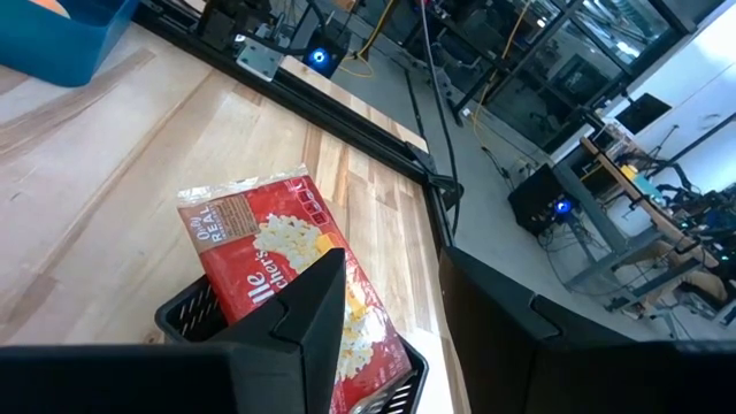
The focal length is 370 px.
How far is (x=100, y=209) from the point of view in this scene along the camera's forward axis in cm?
26.6

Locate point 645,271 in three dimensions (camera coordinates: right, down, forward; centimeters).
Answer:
(234.5, 55.5, 311.6)

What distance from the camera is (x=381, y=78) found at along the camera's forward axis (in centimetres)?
380.7

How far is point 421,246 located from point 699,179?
13.462 ft

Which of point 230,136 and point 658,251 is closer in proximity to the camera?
point 230,136

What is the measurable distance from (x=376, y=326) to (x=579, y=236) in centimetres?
345.4

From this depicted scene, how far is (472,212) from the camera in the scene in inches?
114.18

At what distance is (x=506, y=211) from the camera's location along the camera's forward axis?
3.362m

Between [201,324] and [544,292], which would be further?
[544,292]

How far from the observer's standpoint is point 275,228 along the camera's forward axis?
24.4 cm

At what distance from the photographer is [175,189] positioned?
0.318 m

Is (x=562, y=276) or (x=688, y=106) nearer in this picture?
(x=562, y=276)

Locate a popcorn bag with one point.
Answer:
(288, 276)

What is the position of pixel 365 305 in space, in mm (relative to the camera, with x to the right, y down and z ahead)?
(-1, 69, 260)

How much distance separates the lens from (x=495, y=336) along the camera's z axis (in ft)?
0.242

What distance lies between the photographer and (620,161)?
317.2cm

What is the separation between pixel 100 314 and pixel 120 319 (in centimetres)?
1.1

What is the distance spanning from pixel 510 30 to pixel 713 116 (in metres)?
2.028
